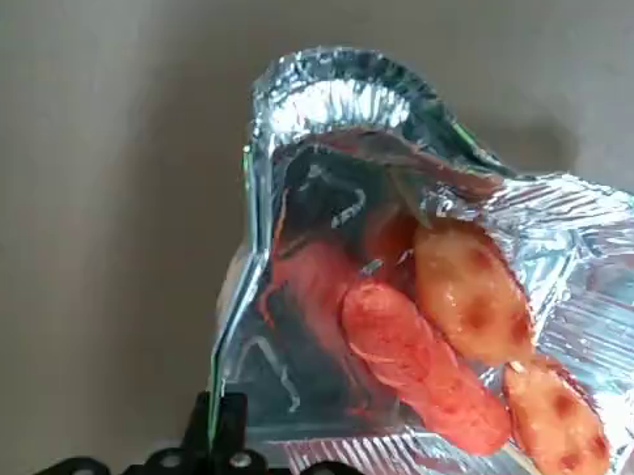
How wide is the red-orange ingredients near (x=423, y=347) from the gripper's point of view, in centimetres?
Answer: 2.3 cm
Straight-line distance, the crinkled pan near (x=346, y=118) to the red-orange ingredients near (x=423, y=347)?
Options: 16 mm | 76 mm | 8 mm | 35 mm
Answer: 76 mm
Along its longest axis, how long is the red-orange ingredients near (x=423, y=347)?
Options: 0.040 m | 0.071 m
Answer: 0.071 m
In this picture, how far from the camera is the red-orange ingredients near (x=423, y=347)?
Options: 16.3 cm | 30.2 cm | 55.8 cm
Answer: 16.3 cm
